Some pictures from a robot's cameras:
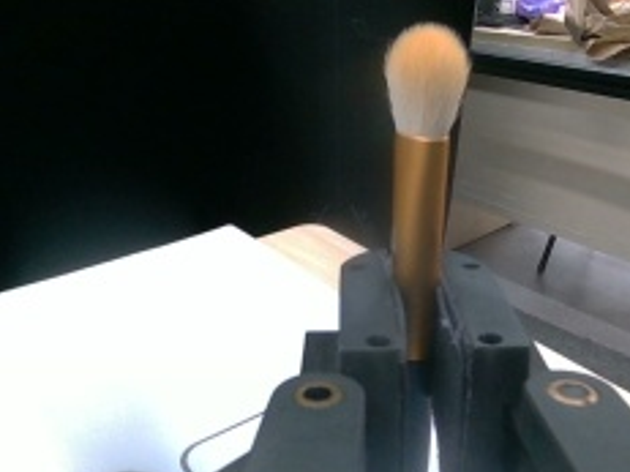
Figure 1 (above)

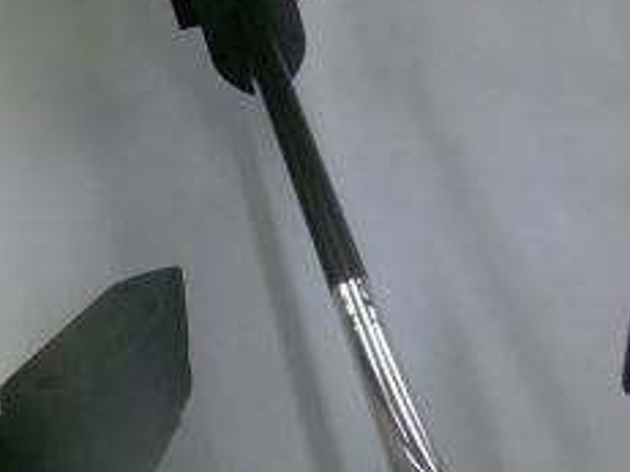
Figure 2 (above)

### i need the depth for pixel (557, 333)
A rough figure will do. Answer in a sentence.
Along the camera's viewing axis, pixel (557, 333) is 17 centimetres out.

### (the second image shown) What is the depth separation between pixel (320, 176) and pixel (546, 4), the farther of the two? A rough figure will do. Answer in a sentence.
From the viewpoint, pixel (546, 4) is farther than pixel (320, 176) by approximately 9 centimetres.

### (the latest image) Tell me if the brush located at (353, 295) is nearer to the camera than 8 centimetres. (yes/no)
no

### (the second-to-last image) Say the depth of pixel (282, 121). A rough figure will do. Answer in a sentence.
The range from the camera to pixel (282, 121) is 148 centimetres.

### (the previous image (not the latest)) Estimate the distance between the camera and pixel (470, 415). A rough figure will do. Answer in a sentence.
From where the picture was taken, pixel (470, 415) is about 7 centimetres away.

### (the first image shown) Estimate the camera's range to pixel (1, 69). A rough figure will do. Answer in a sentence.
The camera's distance to pixel (1, 69) comes out to 108 centimetres.

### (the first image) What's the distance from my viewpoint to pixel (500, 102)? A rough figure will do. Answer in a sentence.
Looking through the camera, pixel (500, 102) is about 155 centimetres away.

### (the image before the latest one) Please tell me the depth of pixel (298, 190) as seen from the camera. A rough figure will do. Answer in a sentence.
The distance from the camera to pixel (298, 190) is 156 centimetres.

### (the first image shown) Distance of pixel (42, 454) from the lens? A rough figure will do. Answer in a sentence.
Pixel (42, 454) sits 34 centimetres from the camera.

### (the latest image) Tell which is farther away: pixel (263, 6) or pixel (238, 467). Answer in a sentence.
Of pixel (263, 6) and pixel (238, 467), the one sitting further away is pixel (238, 467).

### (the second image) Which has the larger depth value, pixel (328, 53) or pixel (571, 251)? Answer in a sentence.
Of pixel (328, 53) and pixel (571, 251), the one farther from the camera is pixel (328, 53).

